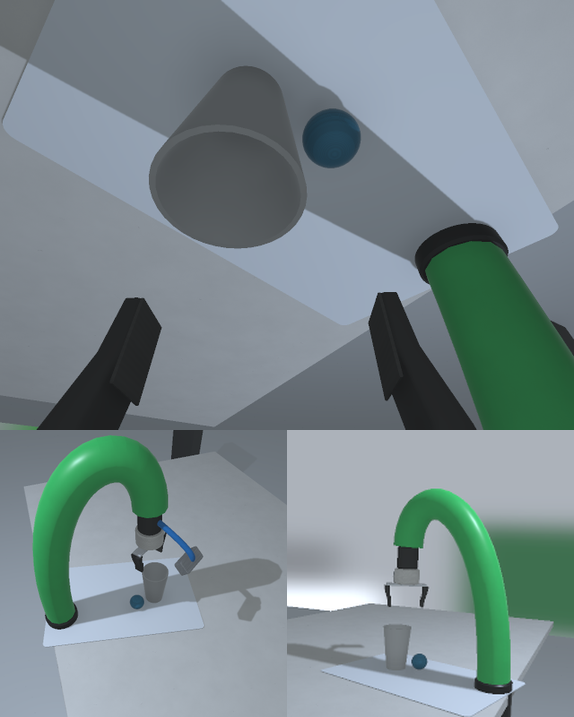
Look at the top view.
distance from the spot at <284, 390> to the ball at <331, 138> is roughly 279.4 centimeters
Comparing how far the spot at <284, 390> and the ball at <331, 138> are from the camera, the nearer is the ball at <331, 138>.
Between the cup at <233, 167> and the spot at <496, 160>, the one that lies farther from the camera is the spot at <496, 160>.
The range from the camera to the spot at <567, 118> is 24.5 centimeters.
